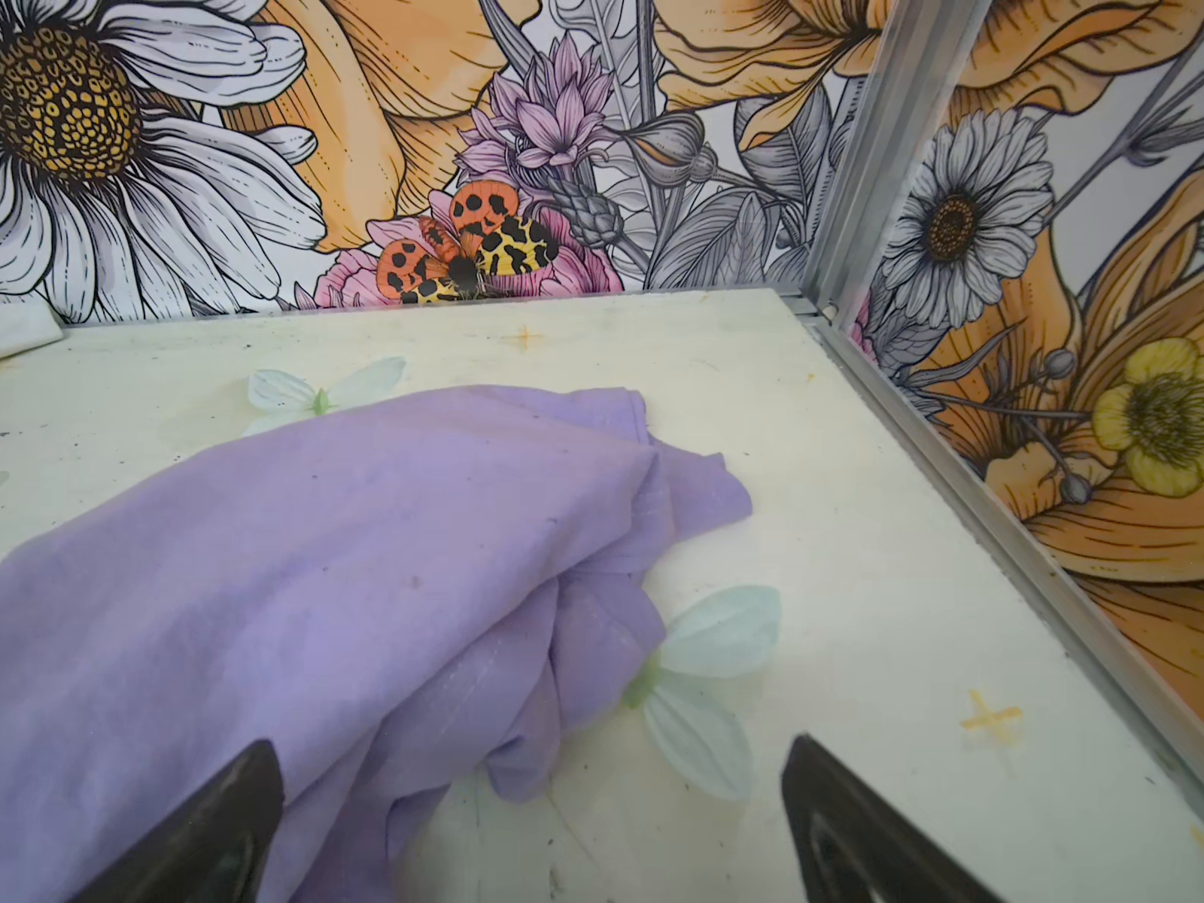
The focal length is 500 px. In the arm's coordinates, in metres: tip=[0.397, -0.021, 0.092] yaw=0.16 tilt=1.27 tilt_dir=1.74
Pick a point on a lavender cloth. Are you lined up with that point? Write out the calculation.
Lavender cloth: pixel (366, 591)
Where the gripper would land if it went straight down: (537, 870)
Gap right in the picture ~ -0.043 m
Gap up in the picture ~ 0.046 m
Picture right, in the arm's axes = (cos(yaw), sin(yaw)) = (cos(0.16), sin(0.16)) = (0.987, 0.159)
Picture up, in the arm's axes = (-sin(yaw), cos(yaw)) = (-0.159, 0.987)
Move = gap right * picture right + gap up * picture up = -0.043 * (0.987, 0.159) + 0.046 * (-0.159, 0.987) = (-0.050, 0.039) m
Target = tip + move = (0.397, -0.021) + (-0.050, 0.039) = (0.347, 0.018) m
Distance to move = sqrt((-0.050)**2 + 0.039**2) = 0.063 m
Lined up (within 0.02 m)? 0.063 >= 0.02, so no
